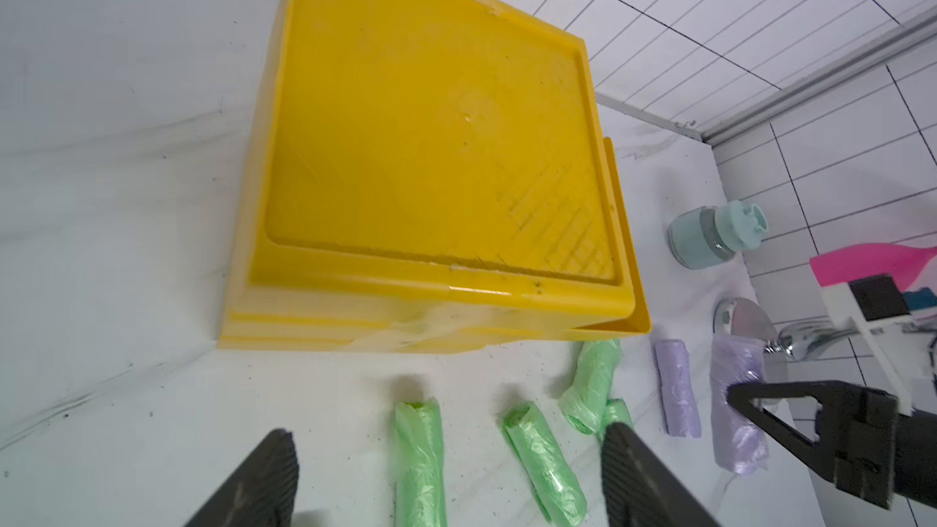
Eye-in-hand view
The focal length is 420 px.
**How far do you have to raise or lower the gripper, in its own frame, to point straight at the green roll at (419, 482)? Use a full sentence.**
For the arm to point straight at the green roll at (419, 482), its up/down shift in gripper coordinates is 244 millimetres down.

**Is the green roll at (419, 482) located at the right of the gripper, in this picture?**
nope

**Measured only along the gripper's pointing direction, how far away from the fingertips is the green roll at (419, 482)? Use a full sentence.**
Along the tool axis, the green roll at (419, 482) sits beyond the tool tip by 140 millimetres.

